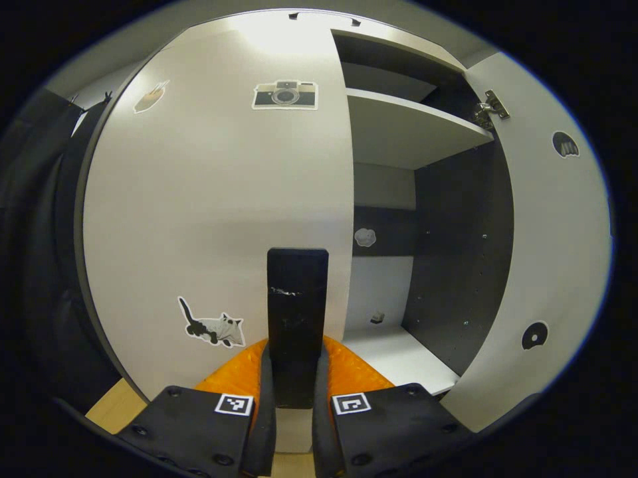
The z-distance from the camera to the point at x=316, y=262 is 98 mm.
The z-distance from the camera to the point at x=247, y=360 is 98 mm.
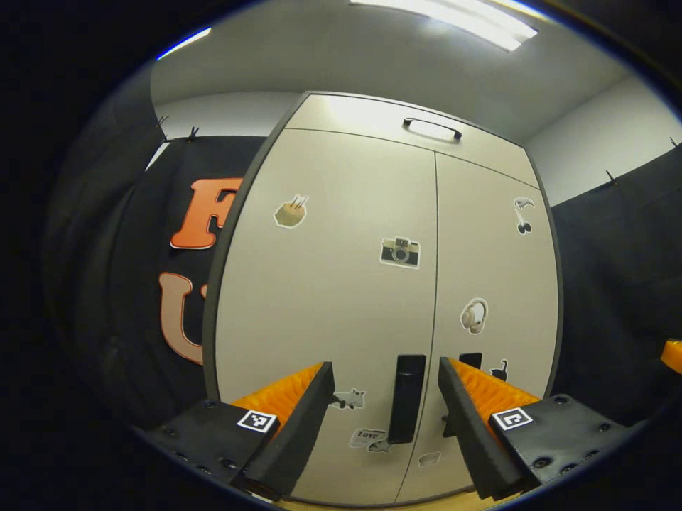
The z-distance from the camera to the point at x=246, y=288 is 233 mm.
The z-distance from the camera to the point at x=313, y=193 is 274 mm.
